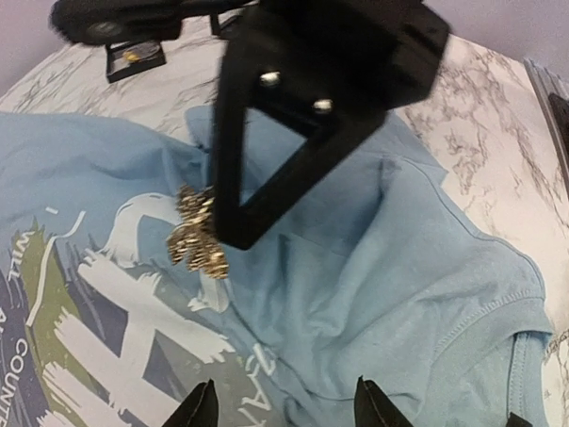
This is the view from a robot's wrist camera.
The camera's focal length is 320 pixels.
Query: Compared with the jaws, is the small sparkly ornament near (192, 239) on the left or the right?
Result: I'd say left.
Query: Estimate the camera's range to the small sparkly ornament near (192, 239). [inches]
Result: It's about 4.8 in away.
Query: In the approach direction, what's the distance between the fingertips and the light blue T-shirt near (374, 283) (inches)?
Result: I'd say 2.7 in.
Query: quick check: the light blue T-shirt near (374, 283) left or right of the tool tip
Result: That's right.
